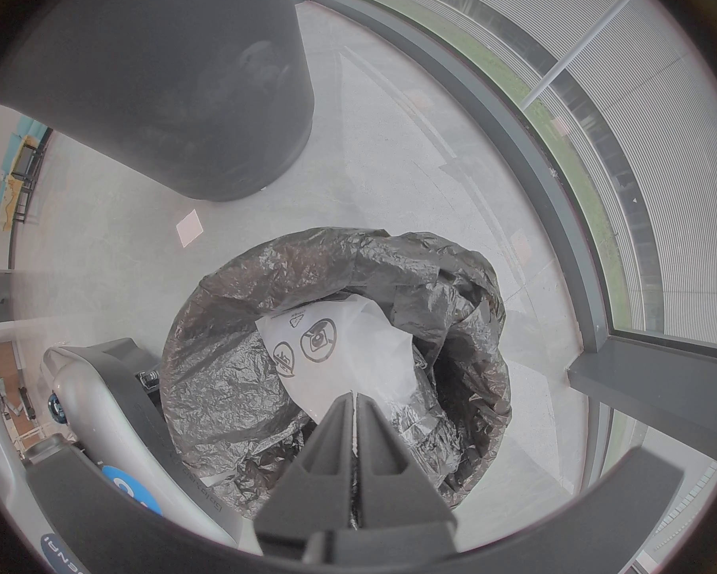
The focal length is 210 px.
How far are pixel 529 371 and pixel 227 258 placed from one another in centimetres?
63.8

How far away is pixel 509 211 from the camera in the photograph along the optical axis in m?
0.336

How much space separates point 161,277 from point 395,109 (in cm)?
59.8

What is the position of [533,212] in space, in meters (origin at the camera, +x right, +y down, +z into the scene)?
(0.367, -0.154, 0.337)

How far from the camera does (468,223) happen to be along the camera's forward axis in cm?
33.5

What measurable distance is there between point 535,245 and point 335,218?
1.303 ft

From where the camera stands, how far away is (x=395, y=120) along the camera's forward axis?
1.108 feet

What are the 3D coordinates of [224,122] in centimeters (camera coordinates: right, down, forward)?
(-14.2, -17.7, 15.7)

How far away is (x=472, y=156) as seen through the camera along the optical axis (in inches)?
13.31

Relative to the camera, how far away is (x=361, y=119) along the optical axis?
0.337m

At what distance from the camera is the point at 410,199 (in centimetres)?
33.4

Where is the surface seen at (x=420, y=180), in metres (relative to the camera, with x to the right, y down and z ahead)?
(0.111, -0.191, 0.336)

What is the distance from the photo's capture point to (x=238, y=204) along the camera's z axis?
0.332 metres

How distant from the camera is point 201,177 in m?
0.218

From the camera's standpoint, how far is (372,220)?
0.332m

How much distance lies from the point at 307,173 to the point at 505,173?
1.303 feet

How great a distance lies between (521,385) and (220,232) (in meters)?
0.673

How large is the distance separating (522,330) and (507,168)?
33.3 cm
